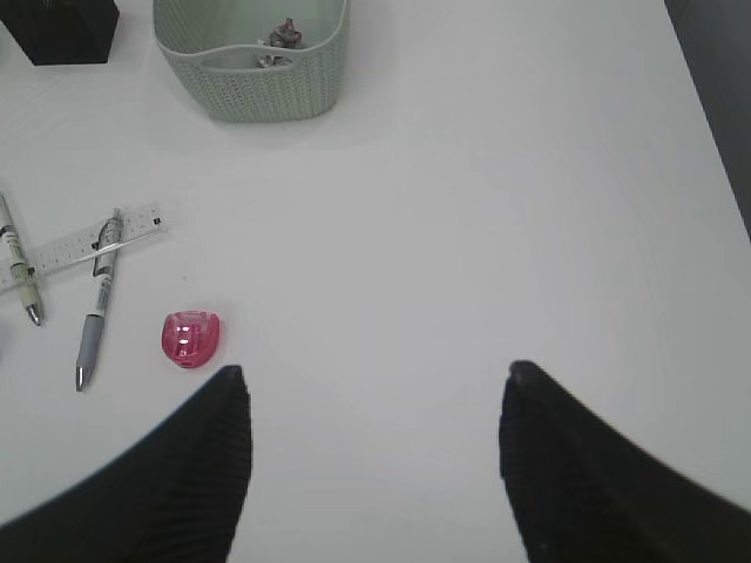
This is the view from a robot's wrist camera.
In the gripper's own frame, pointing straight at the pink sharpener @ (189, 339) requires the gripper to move down.
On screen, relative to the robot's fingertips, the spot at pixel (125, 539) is lower.
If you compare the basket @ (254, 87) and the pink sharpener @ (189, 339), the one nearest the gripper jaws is the pink sharpener.
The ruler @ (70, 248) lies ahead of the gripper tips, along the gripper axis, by 0.33 metres.
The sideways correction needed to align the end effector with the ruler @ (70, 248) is 0.23 metres left.
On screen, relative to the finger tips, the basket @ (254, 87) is higher.
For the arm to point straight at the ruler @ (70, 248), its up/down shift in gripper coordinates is 0.11 metres down.
